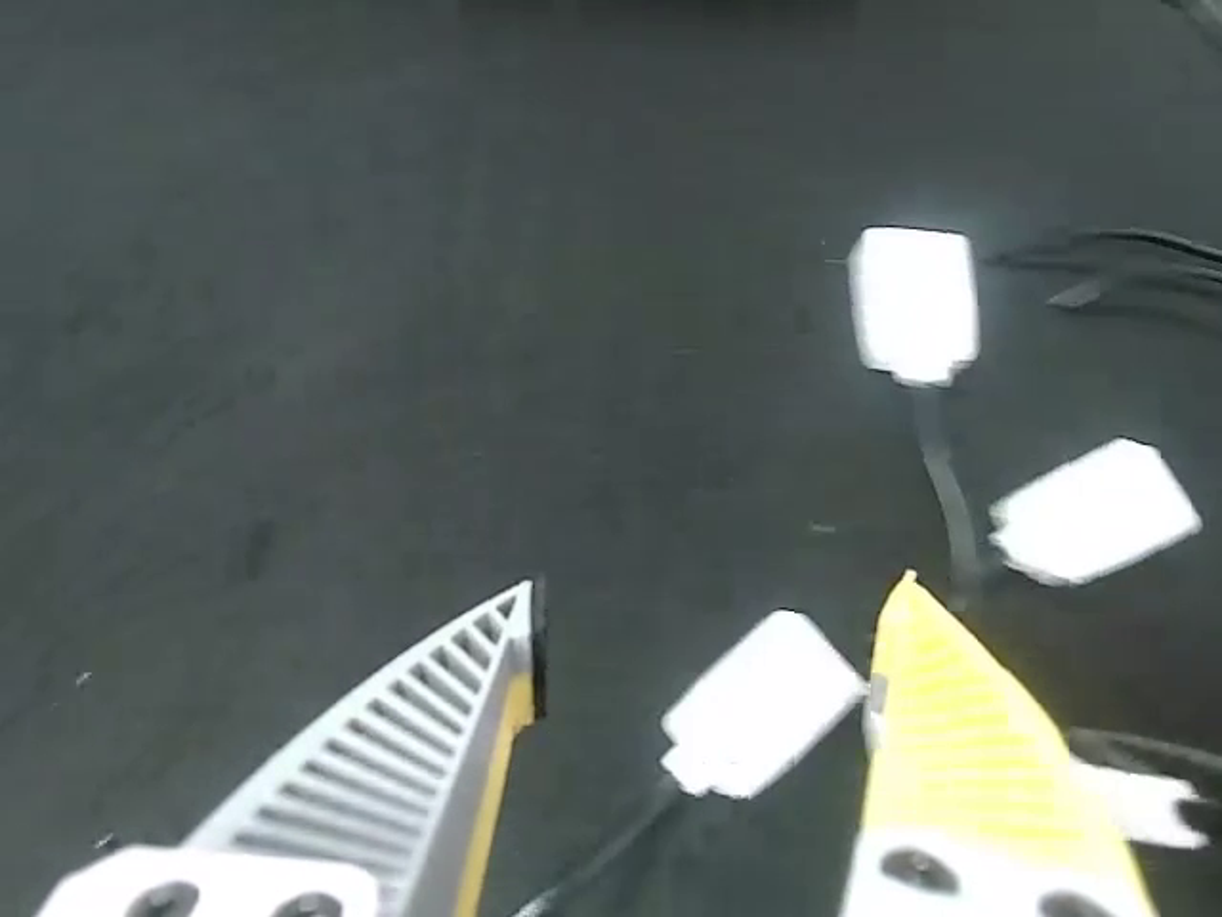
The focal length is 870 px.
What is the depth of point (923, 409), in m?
0.294
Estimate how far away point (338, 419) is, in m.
0.275
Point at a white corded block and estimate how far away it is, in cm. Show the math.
Pixel: (909, 276)
Endpoints: (914, 230), (914, 384)
Size in pixels = 384 - 230 = 154 px
Real size ≈ 5.2 cm
Depth = focal length * real size / size in pixels = 870 * 5.2 / 154 = 29.4 cm
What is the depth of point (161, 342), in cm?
27.8
